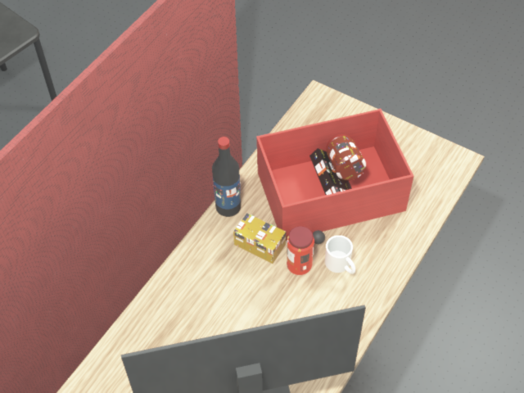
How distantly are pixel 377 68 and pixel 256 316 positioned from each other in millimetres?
1952

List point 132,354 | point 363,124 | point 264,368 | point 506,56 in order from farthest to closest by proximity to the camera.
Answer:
1. point 506,56
2. point 363,124
3. point 264,368
4. point 132,354

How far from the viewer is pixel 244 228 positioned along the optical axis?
92.85 inches

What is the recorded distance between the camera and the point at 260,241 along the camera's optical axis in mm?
2332

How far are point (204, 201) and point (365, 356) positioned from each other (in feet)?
2.77

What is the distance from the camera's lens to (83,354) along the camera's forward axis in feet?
9.60

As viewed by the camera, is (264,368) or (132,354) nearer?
(132,354)

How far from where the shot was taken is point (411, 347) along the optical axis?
10.102 feet

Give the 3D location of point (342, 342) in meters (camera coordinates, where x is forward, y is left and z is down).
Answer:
(1.908, -0.183, 0.331)

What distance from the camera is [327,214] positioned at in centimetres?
236.7

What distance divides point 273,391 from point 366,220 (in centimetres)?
59.6

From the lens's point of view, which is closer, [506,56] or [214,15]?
[214,15]

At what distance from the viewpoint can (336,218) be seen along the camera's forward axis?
239.7 centimetres

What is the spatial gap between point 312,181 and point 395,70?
1534mm

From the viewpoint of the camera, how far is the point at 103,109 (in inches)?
92.22

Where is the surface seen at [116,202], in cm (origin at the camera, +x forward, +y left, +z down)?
(264.9, 45.7, 1.9)

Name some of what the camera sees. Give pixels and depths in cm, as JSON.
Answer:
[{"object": "jar", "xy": [300, 250], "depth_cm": 224.3}, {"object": "box", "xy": [259, 238], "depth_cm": 233.9}]

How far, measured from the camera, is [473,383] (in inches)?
117.91
